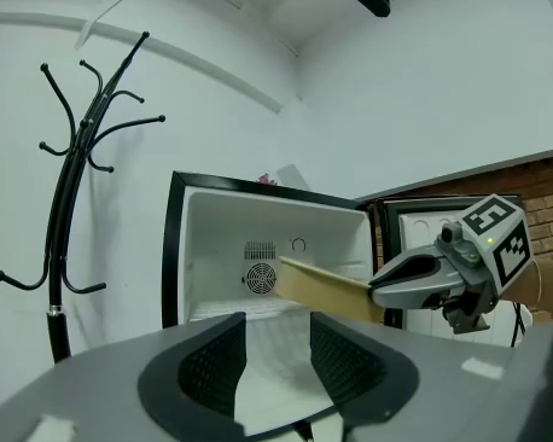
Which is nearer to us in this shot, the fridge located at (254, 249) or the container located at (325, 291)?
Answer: container
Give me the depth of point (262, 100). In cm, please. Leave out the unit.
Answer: 110
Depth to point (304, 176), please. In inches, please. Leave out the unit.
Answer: 42
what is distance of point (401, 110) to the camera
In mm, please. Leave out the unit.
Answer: 743
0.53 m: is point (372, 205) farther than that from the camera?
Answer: no
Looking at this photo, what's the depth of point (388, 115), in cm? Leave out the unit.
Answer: 80
